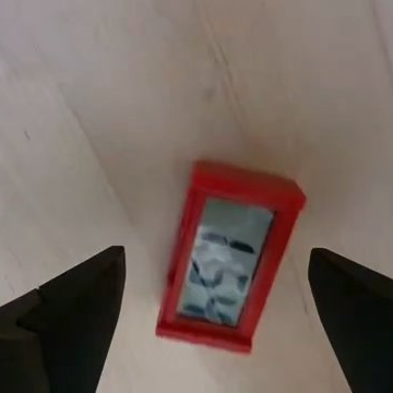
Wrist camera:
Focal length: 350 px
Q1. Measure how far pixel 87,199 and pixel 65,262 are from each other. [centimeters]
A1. 2.8 cm

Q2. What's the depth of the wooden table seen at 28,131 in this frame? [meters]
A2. 0.114 m

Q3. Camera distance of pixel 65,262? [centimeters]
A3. 13.1 cm

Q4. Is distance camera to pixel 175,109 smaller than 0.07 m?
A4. No

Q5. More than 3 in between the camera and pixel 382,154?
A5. Yes

